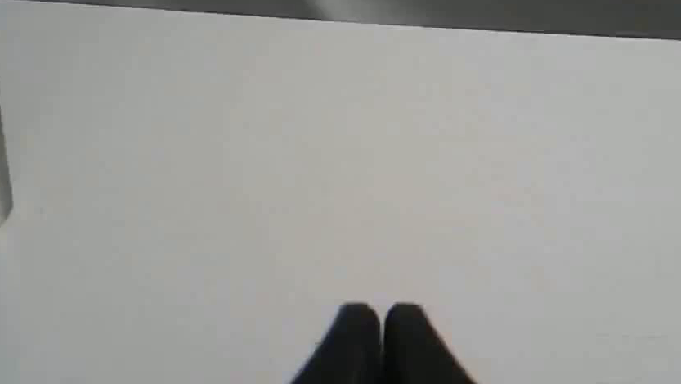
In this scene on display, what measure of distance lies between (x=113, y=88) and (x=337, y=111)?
0.17 meters

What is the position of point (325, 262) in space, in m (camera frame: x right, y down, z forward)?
(-0.008, 0.039, 0.401)

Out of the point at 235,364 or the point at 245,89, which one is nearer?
the point at 235,364

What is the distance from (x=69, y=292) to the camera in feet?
1.20

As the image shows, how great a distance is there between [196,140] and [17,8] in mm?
273

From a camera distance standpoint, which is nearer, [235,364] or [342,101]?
[235,364]

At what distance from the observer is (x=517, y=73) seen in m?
0.64

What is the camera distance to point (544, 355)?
1.166 ft

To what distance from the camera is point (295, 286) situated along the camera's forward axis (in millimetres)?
383

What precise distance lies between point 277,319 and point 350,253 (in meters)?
0.07

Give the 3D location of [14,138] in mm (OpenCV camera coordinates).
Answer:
(-207, -34, 478)

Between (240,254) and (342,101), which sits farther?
(342,101)

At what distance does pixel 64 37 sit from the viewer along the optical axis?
61.4 cm

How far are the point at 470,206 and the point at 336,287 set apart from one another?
12.0 centimetres

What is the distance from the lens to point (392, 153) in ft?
1.66

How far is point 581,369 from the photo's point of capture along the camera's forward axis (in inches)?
13.78

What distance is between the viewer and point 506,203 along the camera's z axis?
1.529 feet

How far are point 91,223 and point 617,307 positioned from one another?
0.29 m

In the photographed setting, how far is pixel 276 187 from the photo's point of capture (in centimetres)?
45.9

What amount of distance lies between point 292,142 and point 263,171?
0.04 m

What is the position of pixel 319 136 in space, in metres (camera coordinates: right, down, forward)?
(-0.015, -0.039, 0.516)
